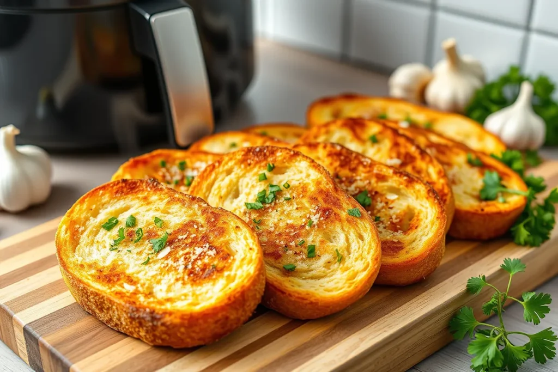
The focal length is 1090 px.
<question>Longest visible extent of the sourdough slice located at (x=159, y=268)?</question>
<answer>0.120 m.</answer>
<question>i need the depth for the parsley leaf located at (x=464, y=323)</question>
<answer>0.626 m.</answer>
<question>Depth comparison between the garlic bulb located at (x=454, y=80) and the sourdough slice located at (x=159, y=268): which is farther?</question>
<answer>The garlic bulb.</answer>
